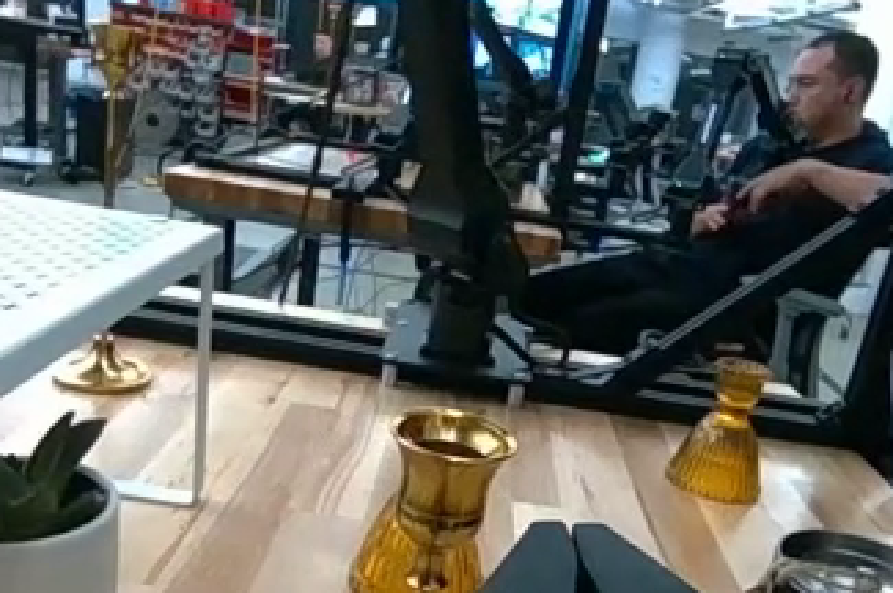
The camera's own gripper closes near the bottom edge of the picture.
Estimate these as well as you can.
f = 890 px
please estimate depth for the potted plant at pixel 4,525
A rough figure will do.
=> 13 inches
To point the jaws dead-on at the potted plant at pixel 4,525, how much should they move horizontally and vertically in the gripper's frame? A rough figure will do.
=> left: 8 inches, then down: 4 inches
